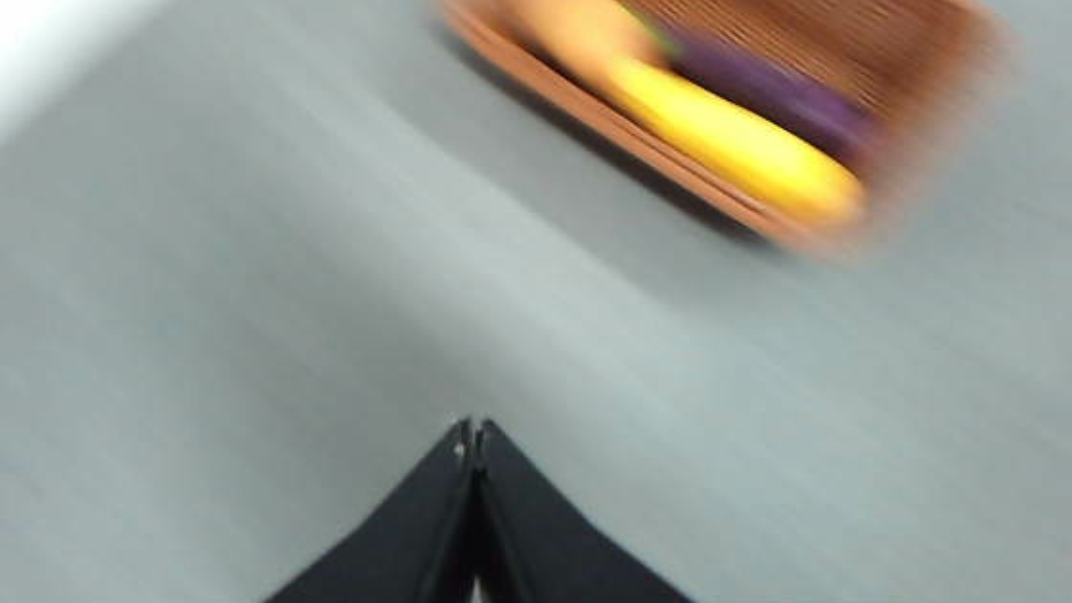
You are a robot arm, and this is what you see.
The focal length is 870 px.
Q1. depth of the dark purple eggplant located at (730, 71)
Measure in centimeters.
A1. 53.2

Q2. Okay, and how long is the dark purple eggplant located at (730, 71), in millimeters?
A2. 170

